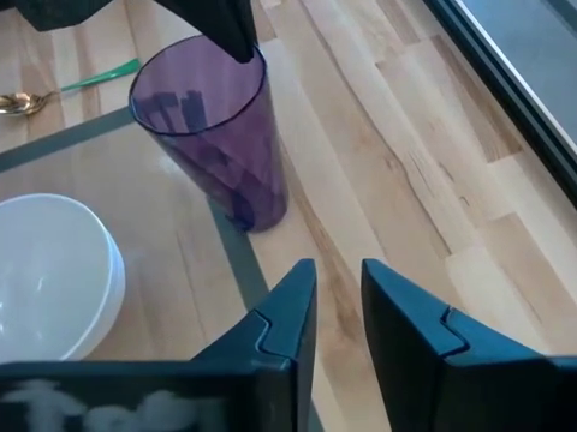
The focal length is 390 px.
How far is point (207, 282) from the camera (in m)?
0.35
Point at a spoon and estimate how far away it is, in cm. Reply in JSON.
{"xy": [16, 103], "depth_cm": 44.3}
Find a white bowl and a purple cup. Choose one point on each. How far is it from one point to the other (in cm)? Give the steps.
White bowl: at (27, 269), depth ≈ 33.9 cm
Purple cup: at (200, 94), depth ≈ 27.1 cm
Difference across the image ≈ 21.6 cm
Depth difference = 33.9 − 27.1 = 6.8 cm
Straight-line distance = √(difference across the image² + depth difference²) = √(21.6² + 6.8²) = 22.6 cm
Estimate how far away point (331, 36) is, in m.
0.46
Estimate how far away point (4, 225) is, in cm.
31.9
